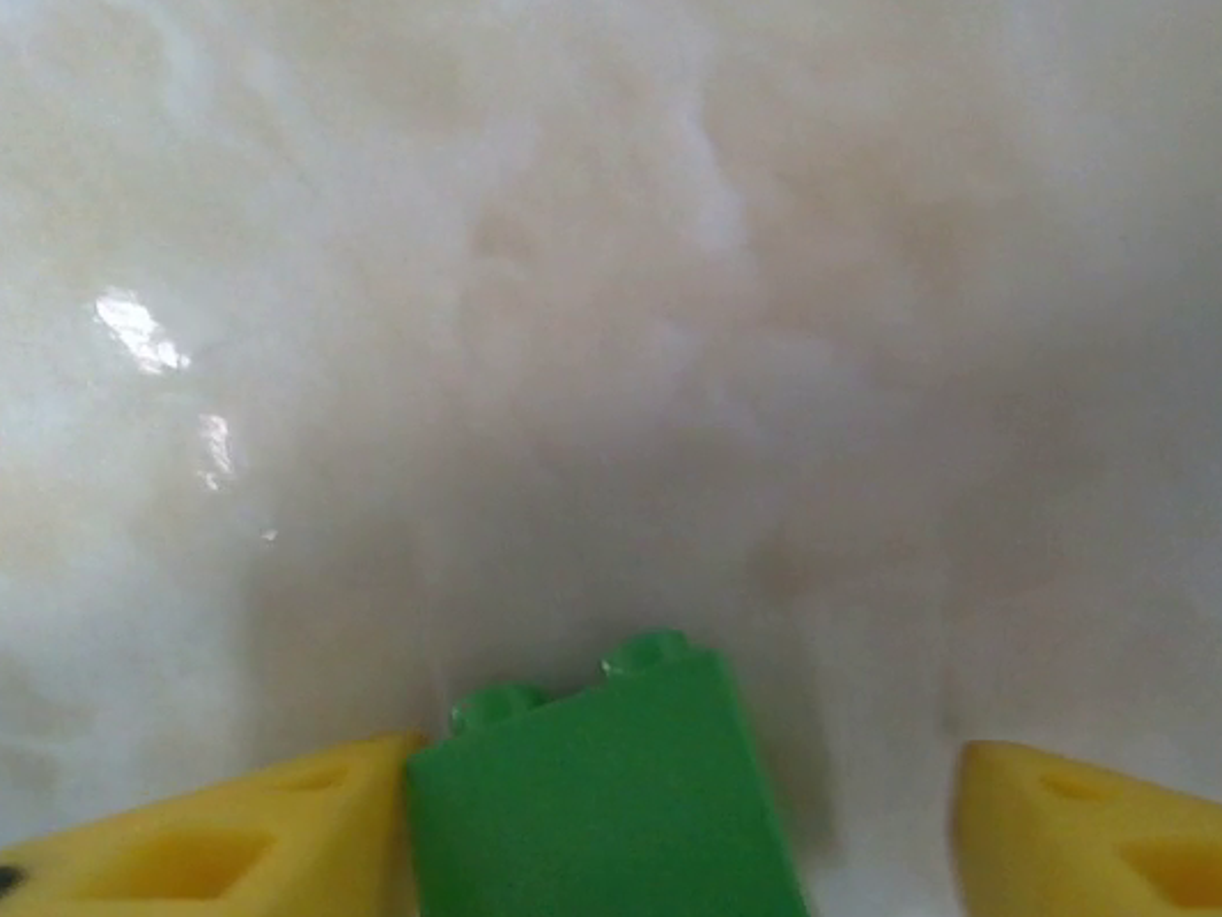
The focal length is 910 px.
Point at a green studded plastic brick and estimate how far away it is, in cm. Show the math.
Location: (596, 835)
Edges: (424, 907), (770, 798)
Apparent size = √((770 − 424)² + (907 − 798)²) = 363 px
Physical size ≈ 3.1 cm
Distance from the camera = focal length × physical size ÷ apparent size = 910 × 3.1 ÷ 363 = 7.8 cm
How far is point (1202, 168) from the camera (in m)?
0.09
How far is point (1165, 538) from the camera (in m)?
0.10
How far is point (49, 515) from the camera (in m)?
0.09
